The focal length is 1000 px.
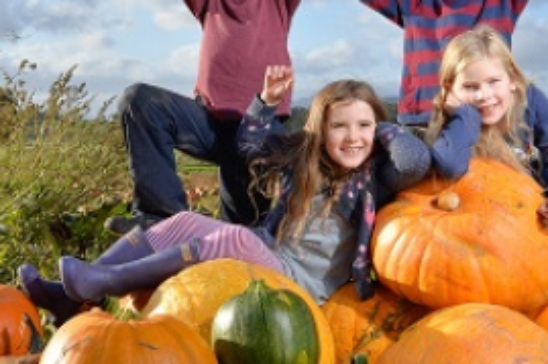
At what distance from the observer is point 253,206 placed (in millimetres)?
5053

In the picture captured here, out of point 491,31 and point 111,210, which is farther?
point 111,210

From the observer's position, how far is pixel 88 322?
3.00 m

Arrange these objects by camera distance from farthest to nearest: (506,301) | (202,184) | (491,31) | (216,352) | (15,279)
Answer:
(202,184) > (15,279) > (491,31) > (506,301) > (216,352)

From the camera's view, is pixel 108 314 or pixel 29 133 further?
pixel 29 133

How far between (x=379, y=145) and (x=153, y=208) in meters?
1.30

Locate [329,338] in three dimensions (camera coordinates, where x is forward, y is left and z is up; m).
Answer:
(3.47, -0.19, -0.54)

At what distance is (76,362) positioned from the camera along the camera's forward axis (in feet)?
9.49

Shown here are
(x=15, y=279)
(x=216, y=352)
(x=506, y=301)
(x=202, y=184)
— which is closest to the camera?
(x=216, y=352)

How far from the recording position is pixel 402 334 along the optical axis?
11.7 ft

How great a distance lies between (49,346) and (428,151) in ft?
5.83

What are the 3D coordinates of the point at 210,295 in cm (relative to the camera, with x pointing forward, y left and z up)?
(341, 21, -38)

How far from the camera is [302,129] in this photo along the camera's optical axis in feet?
14.6

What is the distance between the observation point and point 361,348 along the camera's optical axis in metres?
3.73

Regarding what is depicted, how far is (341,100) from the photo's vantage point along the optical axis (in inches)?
167

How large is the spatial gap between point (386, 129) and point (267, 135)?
25.8 inches

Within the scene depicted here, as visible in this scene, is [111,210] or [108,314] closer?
[108,314]

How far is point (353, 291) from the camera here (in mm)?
4043

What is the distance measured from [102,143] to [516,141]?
3.84 m

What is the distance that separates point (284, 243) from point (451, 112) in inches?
36.2

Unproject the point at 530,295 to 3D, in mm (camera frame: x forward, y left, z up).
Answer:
(3824, -987, -437)

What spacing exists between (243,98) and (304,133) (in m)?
0.74

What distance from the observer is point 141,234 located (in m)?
4.38
